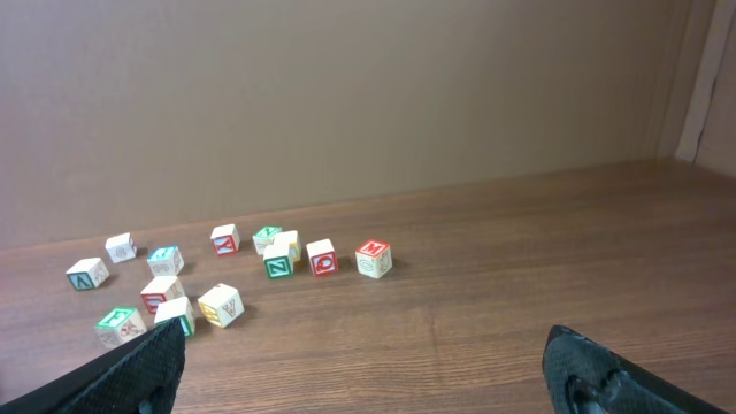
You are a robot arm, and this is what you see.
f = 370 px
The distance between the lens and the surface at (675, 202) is 19 in.
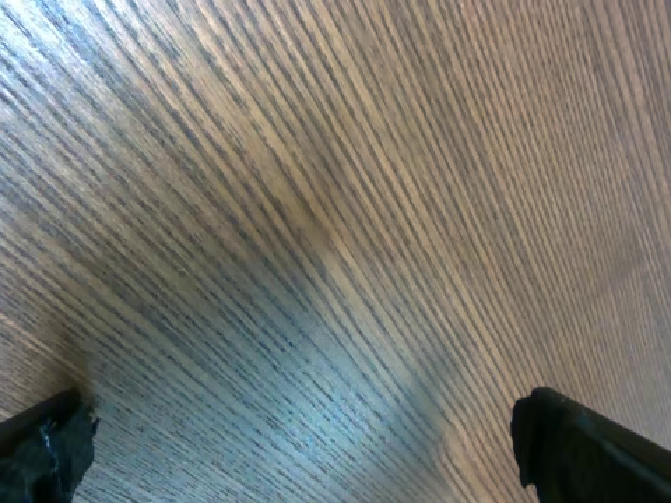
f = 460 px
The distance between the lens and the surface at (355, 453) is 5 in.
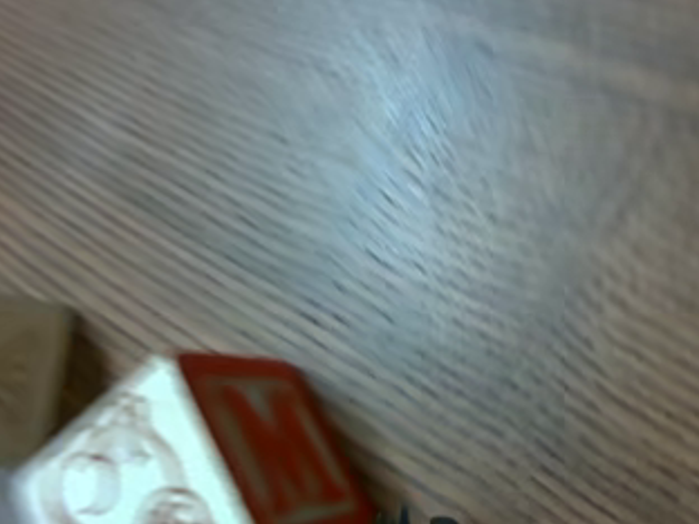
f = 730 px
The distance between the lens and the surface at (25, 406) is 5 in.
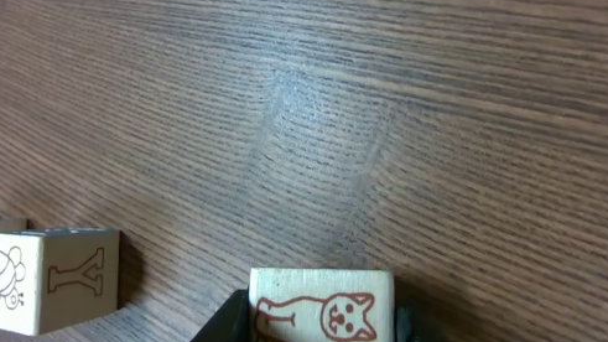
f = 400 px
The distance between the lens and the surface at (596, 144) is 4 in.
